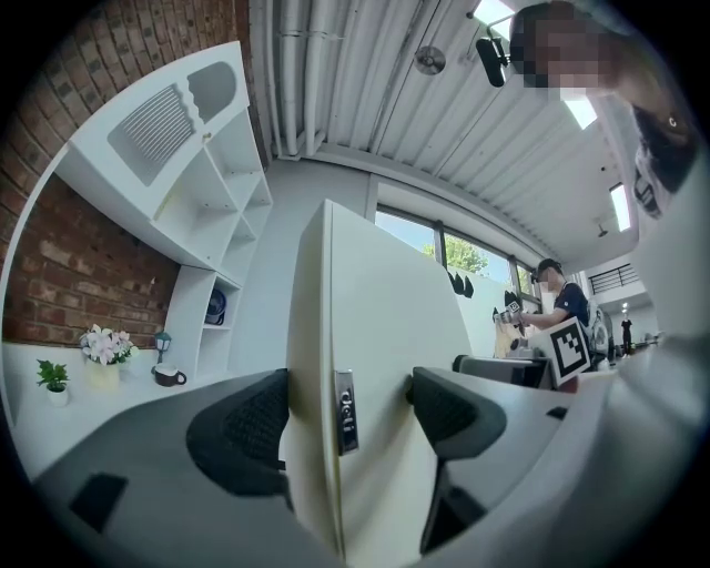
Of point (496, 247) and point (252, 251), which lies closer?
point (252, 251)

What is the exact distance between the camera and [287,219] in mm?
1288

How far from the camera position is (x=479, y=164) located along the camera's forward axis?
135.8cm

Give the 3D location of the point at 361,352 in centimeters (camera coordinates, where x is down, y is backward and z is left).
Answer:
(3.5, -8.1, -0.4)

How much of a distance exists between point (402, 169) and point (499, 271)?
6.547 feet

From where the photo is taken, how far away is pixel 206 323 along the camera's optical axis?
2.091ft

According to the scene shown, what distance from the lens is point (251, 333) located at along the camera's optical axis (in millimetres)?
1008

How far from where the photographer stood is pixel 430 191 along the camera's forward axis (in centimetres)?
163.8

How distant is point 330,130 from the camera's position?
134.4cm

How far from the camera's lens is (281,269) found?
1.170m

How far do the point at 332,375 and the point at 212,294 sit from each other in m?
0.947

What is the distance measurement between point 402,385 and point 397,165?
2023 mm

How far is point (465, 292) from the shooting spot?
1.769 metres

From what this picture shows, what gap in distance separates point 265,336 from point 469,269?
231.2 centimetres

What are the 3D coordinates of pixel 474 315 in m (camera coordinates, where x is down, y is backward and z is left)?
(0.371, -1.709, -1.413)

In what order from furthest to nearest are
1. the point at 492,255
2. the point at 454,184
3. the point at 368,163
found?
1. the point at 492,255
2. the point at 454,184
3. the point at 368,163

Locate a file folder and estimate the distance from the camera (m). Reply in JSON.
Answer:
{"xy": [377, 377], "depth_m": 0.081}

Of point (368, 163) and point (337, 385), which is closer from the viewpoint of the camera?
point (337, 385)
